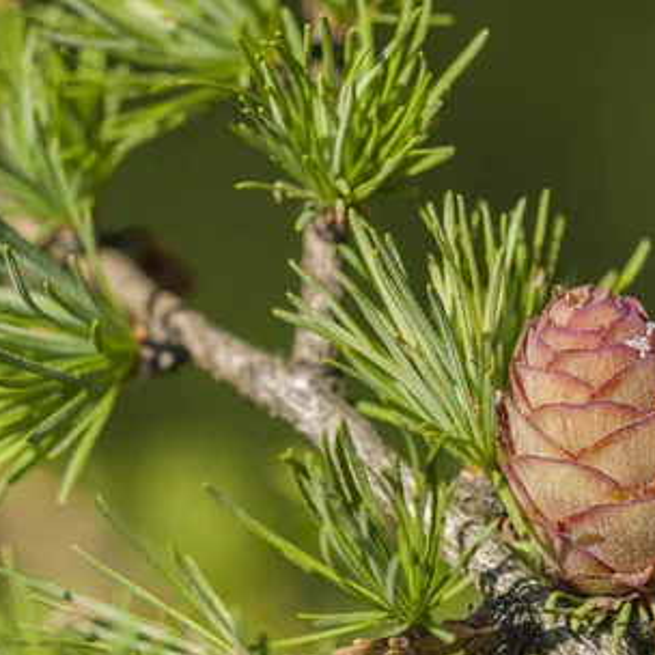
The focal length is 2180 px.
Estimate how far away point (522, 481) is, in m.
0.200
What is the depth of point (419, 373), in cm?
20.7
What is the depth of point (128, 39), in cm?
22.4
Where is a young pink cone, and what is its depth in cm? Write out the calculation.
Position in the image: (612, 447)
Edges: (578, 287), (645, 593)
Size in pixels = sqrt((645 - 578)^2 + (593 - 287)^2) = 313 px
Actual size: about 2.8 cm
Distance from the camera = focal length * actual size / size in pixels = 2180 * 2.8 / 313 = 19.5 cm
